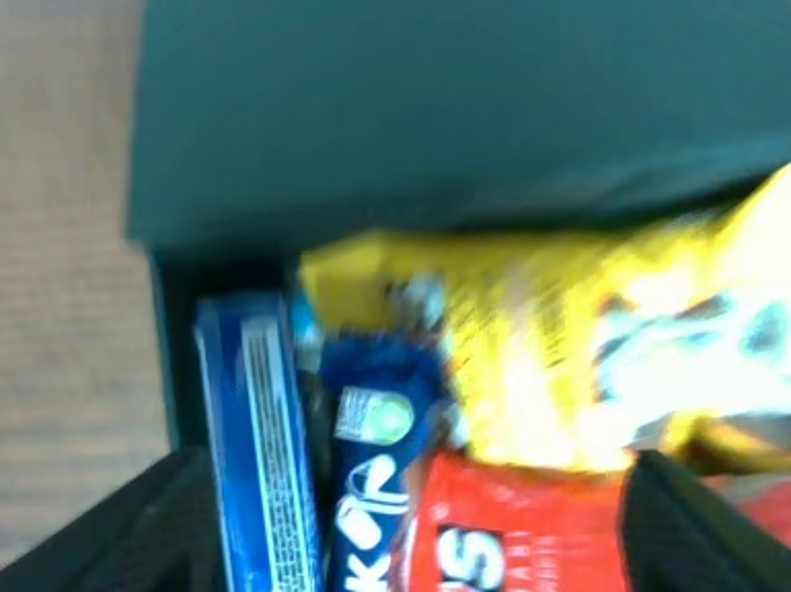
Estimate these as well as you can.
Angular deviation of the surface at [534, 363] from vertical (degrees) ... 65°
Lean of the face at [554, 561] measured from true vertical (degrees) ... 63°
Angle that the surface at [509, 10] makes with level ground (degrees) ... 26°
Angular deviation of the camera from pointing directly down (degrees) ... 4°
